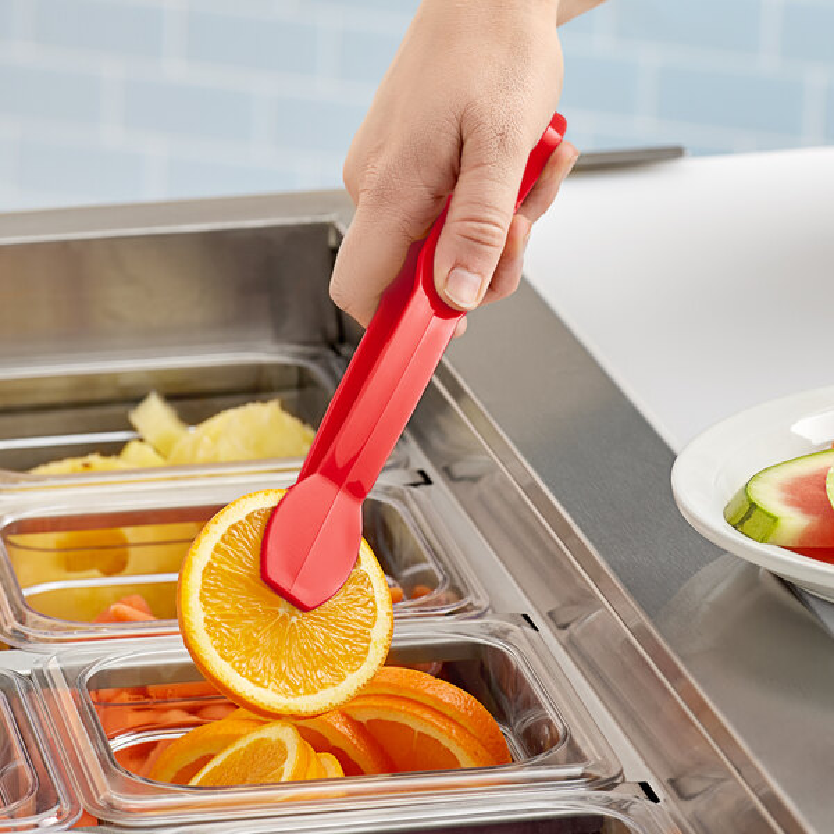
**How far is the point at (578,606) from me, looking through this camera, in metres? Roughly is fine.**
Around 0.66 metres.

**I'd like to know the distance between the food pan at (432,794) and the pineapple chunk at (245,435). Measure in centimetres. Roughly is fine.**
Around 29 centimetres.

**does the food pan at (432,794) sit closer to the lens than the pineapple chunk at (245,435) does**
Yep.

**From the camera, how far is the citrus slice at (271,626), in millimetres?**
Around 633 millimetres.

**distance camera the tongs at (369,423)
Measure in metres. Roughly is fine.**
Around 0.63 metres.

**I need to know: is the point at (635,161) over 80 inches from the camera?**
Nope.

